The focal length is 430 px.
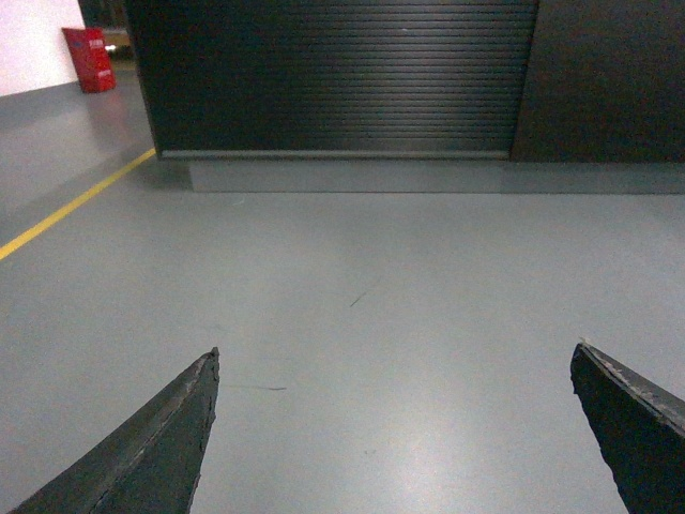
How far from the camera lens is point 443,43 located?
4.856 feet

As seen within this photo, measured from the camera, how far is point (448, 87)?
155.0cm

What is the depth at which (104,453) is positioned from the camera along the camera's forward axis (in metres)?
0.070

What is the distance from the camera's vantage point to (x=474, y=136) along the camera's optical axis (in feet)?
5.346

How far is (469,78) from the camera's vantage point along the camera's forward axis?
1.530m

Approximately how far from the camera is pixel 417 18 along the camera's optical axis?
1.449m

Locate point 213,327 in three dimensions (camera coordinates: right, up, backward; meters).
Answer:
(-0.327, -0.148, -1.016)

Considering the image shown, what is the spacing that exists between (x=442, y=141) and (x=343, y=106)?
404mm

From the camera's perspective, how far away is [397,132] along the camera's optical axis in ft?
5.401

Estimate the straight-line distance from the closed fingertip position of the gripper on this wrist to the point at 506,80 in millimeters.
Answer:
1668

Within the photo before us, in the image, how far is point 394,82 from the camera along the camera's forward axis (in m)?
1.560

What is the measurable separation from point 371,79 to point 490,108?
0.450 meters

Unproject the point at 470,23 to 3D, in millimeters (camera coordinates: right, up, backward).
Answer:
(402, 817, -1442)

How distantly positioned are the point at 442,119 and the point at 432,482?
1.298 metres

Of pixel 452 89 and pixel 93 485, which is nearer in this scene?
pixel 93 485

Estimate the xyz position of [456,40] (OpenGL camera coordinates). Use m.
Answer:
(0.362, 0.775, -1.472)

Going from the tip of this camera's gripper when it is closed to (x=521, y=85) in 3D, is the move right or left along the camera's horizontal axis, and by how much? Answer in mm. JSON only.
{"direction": "right", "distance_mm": 601}

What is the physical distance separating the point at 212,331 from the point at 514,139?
128.7 centimetres

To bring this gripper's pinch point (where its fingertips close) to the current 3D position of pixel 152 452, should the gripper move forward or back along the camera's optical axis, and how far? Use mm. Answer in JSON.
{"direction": "back", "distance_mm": 30}

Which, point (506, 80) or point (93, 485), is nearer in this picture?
point (93, 485)

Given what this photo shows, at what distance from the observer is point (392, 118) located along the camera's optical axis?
1.626m

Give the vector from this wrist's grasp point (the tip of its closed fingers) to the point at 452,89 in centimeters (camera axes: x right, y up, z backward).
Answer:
(35.7, 66.0, -145.3)

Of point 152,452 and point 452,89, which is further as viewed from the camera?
point 452,89

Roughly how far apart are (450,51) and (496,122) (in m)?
0.309
